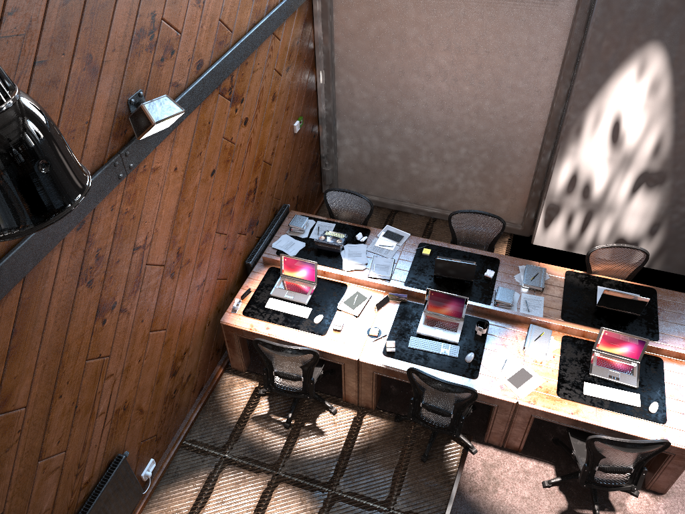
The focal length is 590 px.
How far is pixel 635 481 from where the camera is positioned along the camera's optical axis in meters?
4.64

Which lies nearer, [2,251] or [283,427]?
[2,251]

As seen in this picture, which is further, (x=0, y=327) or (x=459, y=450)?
(x=459, y=450)

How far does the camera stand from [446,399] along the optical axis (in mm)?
4834

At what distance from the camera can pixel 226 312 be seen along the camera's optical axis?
18.5ft

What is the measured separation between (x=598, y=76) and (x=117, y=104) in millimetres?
4316

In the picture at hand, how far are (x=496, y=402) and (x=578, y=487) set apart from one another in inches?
42.1

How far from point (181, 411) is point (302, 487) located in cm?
130

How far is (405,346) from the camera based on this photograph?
5.29m

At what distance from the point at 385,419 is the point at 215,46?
3607mm

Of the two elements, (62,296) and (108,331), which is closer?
(62,296)

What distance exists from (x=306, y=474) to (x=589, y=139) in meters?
4.28

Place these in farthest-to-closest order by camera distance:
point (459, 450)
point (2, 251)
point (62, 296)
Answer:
point (459, 450) > point (62, 296) > point (2, 251)

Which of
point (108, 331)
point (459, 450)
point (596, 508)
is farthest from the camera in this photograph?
point (459, 450)

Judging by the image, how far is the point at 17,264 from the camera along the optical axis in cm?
315

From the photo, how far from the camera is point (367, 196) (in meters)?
7.90

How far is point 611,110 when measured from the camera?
5757mm

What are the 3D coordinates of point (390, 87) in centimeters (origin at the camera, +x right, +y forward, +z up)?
(54, 675, 193)

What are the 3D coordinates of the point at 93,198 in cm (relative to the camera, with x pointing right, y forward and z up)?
(-151, 361, 36)

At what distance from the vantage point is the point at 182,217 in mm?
4727

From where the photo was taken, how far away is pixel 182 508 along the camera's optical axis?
16.5ft

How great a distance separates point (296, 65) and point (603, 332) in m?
3.98

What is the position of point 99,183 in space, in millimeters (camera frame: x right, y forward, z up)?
(-1485, 3623, 447)
